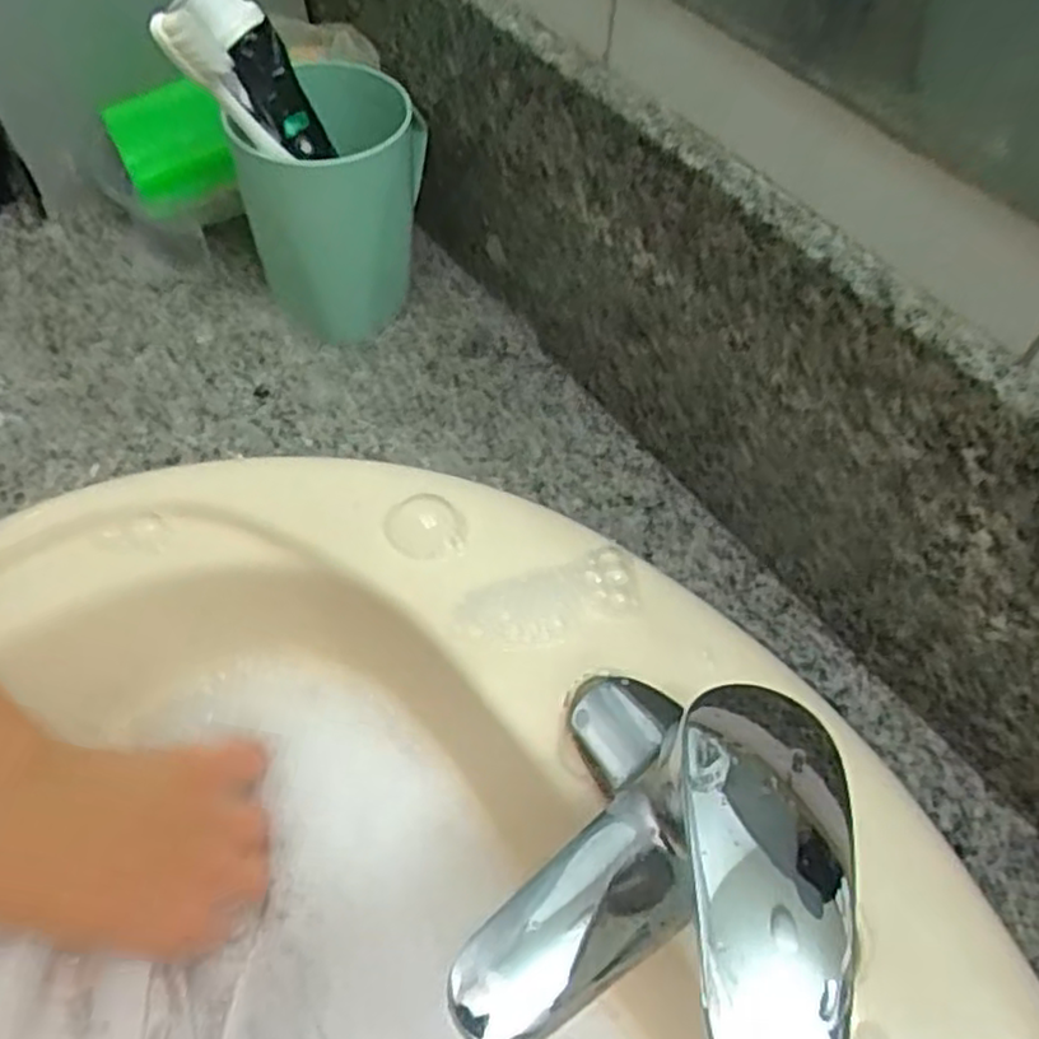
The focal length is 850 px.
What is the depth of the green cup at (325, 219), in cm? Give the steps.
Edges: (326, 60), (326, 341)
True size ≈ 14.0 cm
Size in pixels = 341 - 60 = 281 px
Depth = focal length · true size / size in pixels = 850 · 14.0 / 281 = 42.3 cm
